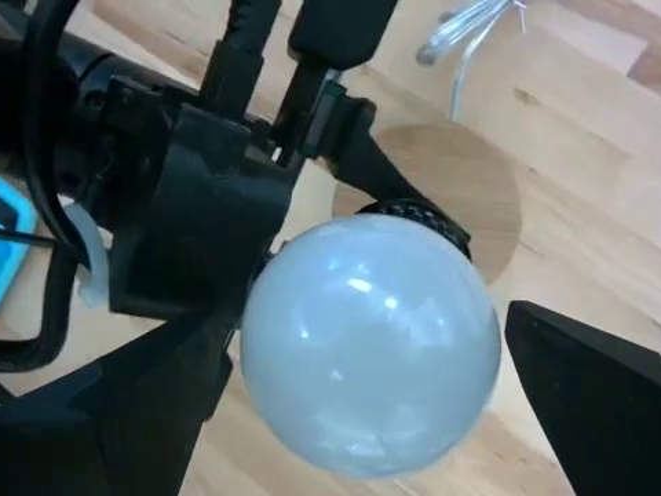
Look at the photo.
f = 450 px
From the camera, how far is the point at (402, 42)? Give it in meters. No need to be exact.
It's 0.38m away.
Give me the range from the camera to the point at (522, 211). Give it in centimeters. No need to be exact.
It's about 36cm away.
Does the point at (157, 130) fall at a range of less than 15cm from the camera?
yes
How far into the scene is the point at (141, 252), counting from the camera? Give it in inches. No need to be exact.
The point at (141, 252) sits about 4in away.
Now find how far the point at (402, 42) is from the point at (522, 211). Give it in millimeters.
About 172mm.
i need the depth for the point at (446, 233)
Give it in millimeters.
Its depth is about 189mm.
